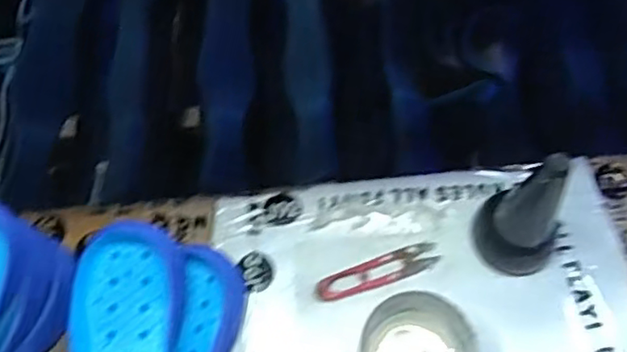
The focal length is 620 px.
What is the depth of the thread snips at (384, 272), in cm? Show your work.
Opposite edges: (314, 293), (434, 248)
True size ≈ 10.5 cm
Size in pixels = √((434 − 314)² + (293 − 248)²) = 128 px
Depth = focal length × true size ÷ size in pixels = 620 × 10.5 ÷ 128 = 50.9 cm
